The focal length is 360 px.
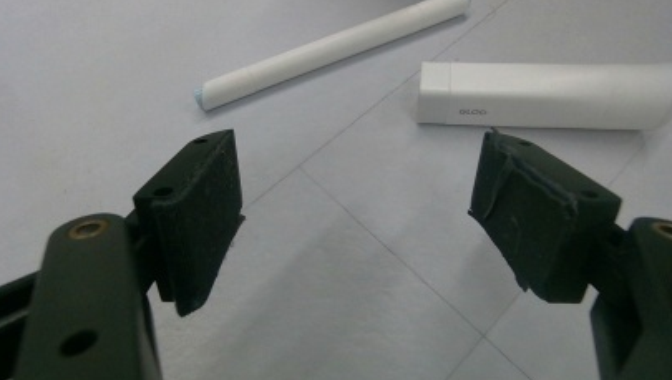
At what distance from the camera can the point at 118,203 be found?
154mm

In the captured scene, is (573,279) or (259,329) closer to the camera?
(573,279)

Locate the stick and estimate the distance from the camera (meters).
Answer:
(331, 47), 0.176 meters

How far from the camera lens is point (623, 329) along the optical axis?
0.064 m

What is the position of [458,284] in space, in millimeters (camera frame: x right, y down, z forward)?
(41, 32, 122)

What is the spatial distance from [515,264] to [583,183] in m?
0.026

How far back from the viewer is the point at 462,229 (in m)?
0.131

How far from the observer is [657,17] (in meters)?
0.173

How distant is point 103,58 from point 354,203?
0.178m

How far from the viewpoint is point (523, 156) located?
88 millimetres

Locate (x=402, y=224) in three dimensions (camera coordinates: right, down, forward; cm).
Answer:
(2.5, 1.3, 13.5)

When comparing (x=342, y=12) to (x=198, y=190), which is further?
(x=342, y=12)

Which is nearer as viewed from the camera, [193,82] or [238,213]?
[238,213]

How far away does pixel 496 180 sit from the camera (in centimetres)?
9.6

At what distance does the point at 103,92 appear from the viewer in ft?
0.633

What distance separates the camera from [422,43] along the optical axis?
18.2cm

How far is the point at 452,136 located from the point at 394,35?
65 mm

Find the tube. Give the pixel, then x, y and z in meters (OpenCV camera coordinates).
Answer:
(550, 95), at (0.080, -0.035, 0.134)

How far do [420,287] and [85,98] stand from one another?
19.6 centimetres
